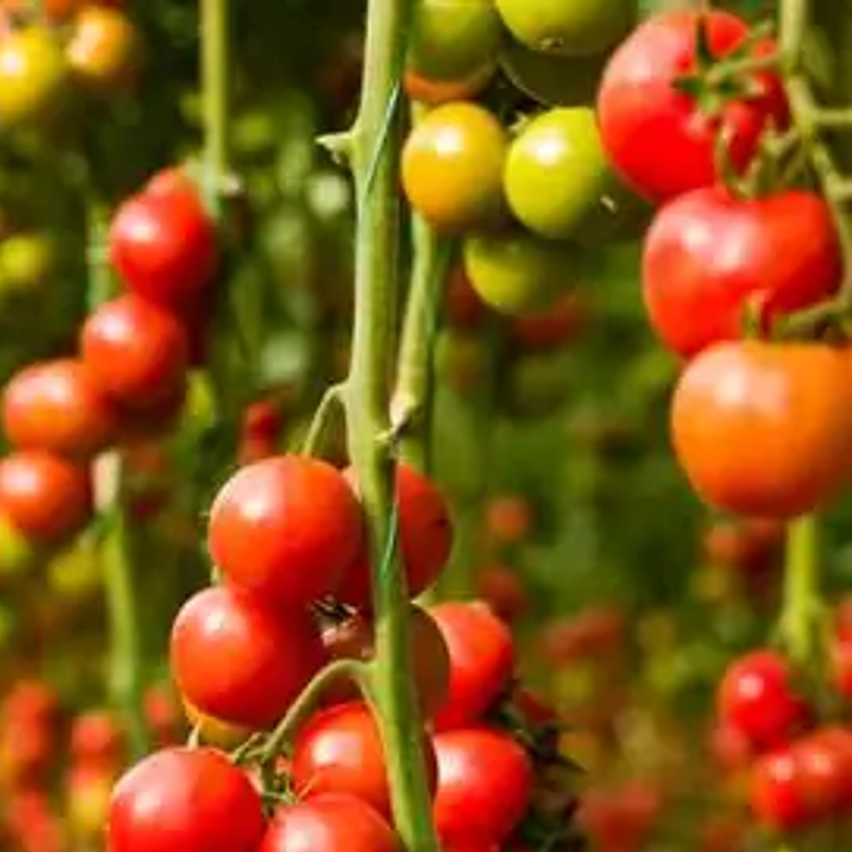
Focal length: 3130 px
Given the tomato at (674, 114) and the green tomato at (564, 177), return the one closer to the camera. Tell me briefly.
Looks like the tomato.
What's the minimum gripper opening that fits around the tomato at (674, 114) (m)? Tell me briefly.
Looks like 0.049 meters.
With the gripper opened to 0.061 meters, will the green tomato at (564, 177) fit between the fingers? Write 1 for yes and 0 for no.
1
